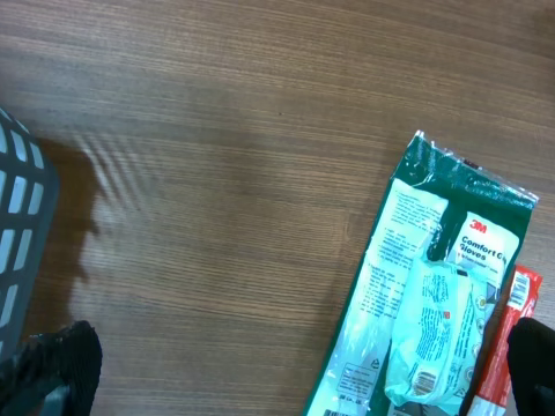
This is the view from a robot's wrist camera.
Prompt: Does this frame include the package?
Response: Yes

